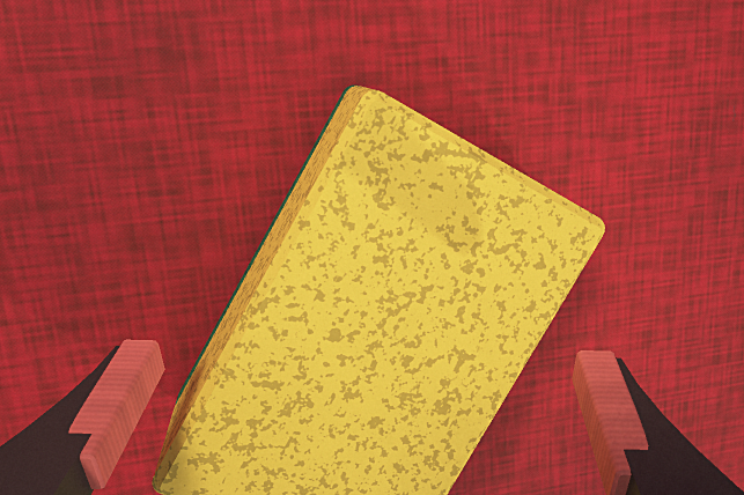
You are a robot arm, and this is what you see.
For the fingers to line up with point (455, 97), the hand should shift 0.020 m to the right.
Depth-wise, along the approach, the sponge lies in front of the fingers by 0.009 m.
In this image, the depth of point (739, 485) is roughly 0.212 m.
